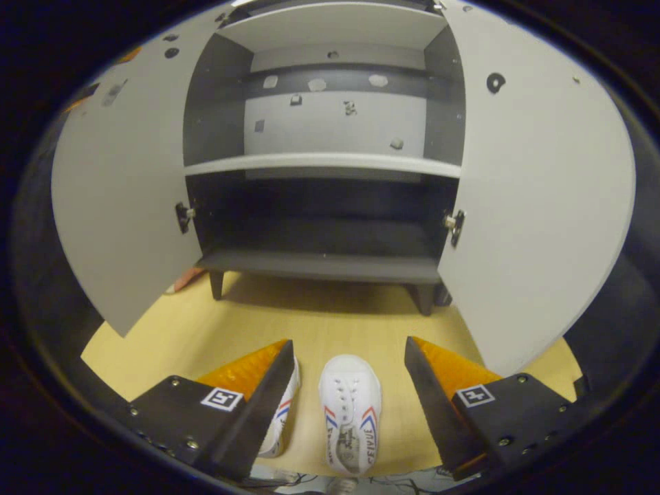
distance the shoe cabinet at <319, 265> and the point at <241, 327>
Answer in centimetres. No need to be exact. 21 centimetres
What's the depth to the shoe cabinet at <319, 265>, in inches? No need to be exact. 15 inches
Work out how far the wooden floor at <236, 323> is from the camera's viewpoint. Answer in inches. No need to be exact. 15 inches
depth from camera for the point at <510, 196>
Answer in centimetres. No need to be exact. 17 centimetres
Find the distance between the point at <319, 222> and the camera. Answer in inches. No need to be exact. 22 inches
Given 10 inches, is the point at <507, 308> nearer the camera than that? Yes
